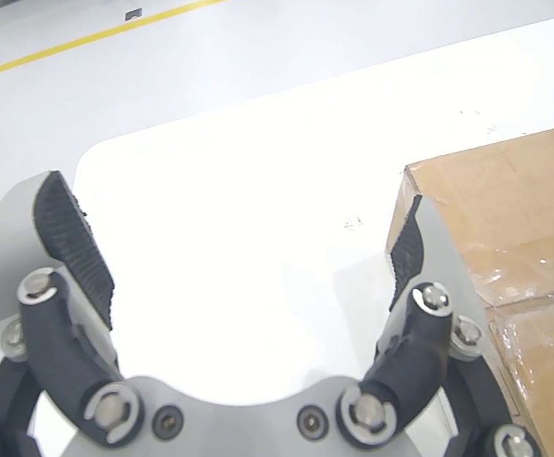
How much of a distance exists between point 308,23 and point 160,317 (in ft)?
5.59

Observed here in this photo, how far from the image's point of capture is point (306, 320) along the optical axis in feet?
1.28

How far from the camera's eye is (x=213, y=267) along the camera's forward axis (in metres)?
0.43

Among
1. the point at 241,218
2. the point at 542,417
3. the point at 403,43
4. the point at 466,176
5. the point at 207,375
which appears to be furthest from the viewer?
the point at 403,43

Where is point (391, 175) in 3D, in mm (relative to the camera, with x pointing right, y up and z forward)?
(152, 71, 461)

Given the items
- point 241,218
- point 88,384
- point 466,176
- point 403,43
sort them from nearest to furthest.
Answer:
point 88,384
point 466,176
point 241,218
point 403,43

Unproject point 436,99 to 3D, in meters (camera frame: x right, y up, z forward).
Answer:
(0.242, 0.194, 0.512)

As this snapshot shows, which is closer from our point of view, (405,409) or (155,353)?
(405,409)

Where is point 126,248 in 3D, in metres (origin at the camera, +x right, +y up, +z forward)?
(-0.209, -0.028, 0.464)

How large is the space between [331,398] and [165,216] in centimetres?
44.8

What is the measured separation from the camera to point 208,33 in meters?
1.73

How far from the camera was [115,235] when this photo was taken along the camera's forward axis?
477mm

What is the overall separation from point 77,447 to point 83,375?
1.3 centimetres

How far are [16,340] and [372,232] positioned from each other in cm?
39.2

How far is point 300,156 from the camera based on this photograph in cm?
49.7

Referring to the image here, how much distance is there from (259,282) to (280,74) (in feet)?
4.31

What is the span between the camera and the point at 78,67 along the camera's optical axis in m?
1.76

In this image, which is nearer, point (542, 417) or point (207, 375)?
point (542, 417)

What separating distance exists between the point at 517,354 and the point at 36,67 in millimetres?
2517

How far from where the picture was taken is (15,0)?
95.27 inches

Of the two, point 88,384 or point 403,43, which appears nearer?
point 88,384

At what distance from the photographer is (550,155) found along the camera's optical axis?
0.26 metres

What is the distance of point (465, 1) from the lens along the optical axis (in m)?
1.55
